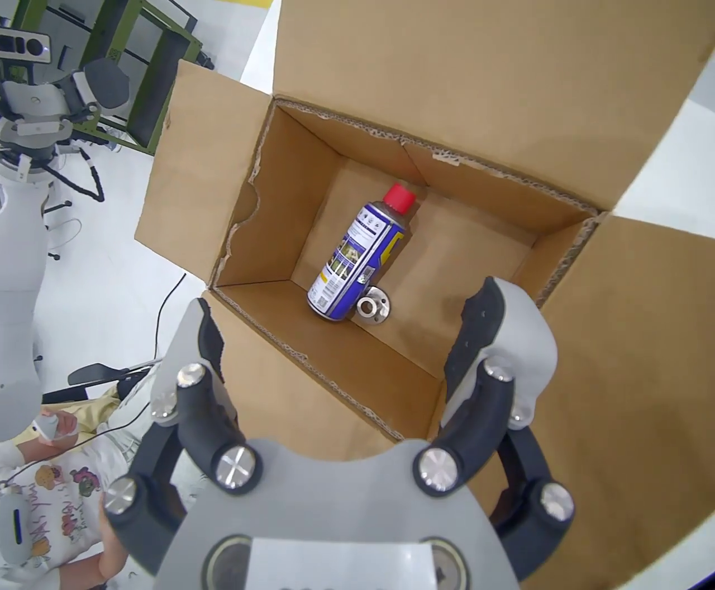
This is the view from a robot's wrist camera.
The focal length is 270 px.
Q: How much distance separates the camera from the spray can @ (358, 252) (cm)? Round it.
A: 33
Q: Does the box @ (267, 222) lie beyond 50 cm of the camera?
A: No.
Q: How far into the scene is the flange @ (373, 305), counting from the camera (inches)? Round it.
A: 15
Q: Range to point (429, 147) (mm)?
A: 197
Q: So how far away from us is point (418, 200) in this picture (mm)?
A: 354
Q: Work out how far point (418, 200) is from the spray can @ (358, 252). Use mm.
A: 112
